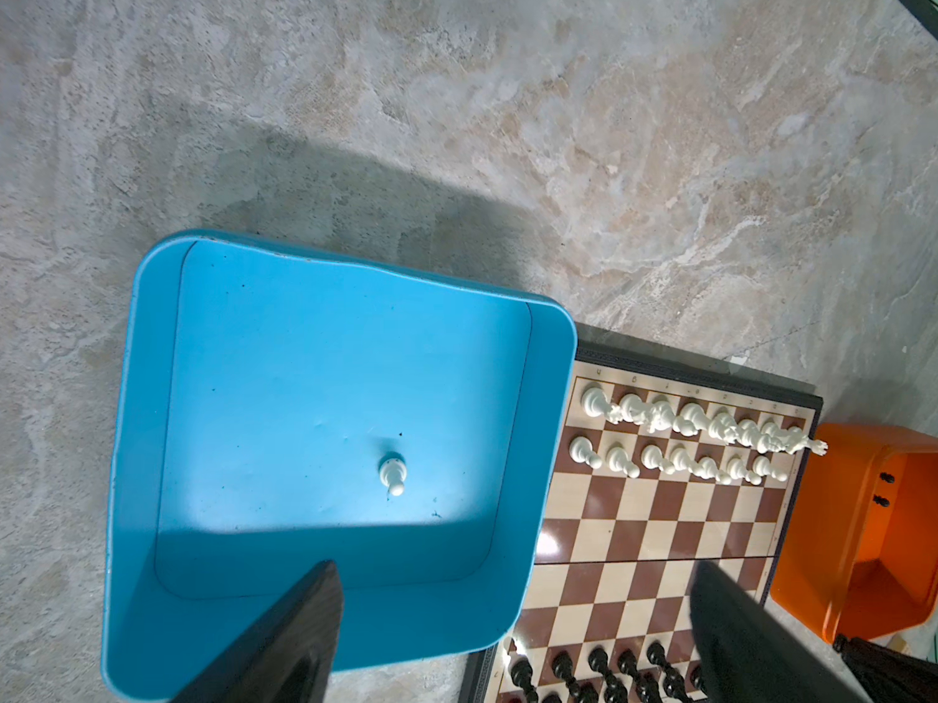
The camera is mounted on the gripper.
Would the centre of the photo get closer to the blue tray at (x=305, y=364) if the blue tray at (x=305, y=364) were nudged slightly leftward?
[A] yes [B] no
[B]
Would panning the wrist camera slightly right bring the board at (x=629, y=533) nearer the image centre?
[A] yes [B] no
[A]
